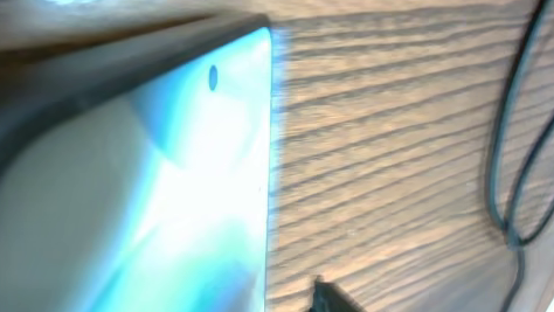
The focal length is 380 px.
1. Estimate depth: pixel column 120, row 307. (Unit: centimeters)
Approx. 6.7 cm
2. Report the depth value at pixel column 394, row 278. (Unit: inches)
Approx. 7.2 in
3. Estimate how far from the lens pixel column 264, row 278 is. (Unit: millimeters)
Approx. 118 mm
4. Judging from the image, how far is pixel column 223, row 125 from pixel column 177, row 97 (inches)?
Approx. 0.5 in
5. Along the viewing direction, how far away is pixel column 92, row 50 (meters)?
Approx. 0.064 m
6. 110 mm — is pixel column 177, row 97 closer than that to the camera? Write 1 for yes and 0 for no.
1
